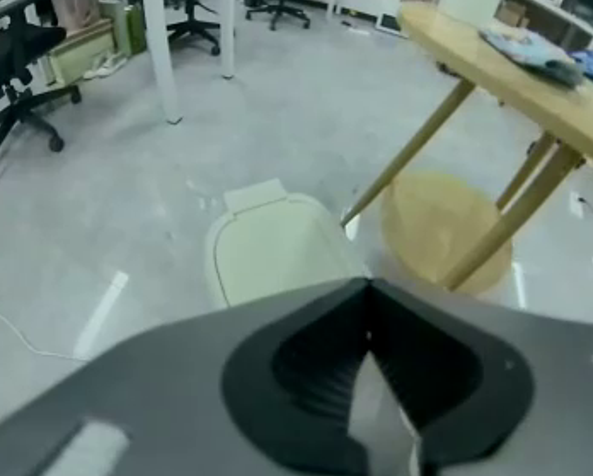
<question>So how far away from us is pixel <143, 166> in this picture?</question>
<answer>976 millimeters</answer>
<question>Checking: how far is pixel <304, 178> from my camera right now?</question>
<answer>1001 millimeters</answer>
<question>What's the z-distance of pixel <380, 9> from the camera?</question>
<answer>2224 millimeters</answer>
<question>how far between pixel <273, 239> and pixel <500, 104></question>
<answer>2359 millimeters</answer>
<question>What's the 3D distance pixel <304, 166> to pixel <304, 178>?</question>
<answer>65 millimeters</answer>
